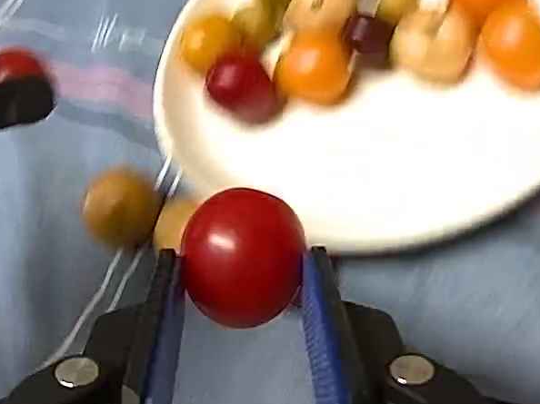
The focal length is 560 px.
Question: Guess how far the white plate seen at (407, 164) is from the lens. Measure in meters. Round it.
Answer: 0.25 meters

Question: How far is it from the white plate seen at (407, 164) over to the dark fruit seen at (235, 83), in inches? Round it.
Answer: 4 inches

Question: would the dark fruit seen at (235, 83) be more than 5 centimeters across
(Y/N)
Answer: N

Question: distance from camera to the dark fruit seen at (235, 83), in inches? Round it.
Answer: 11 inches

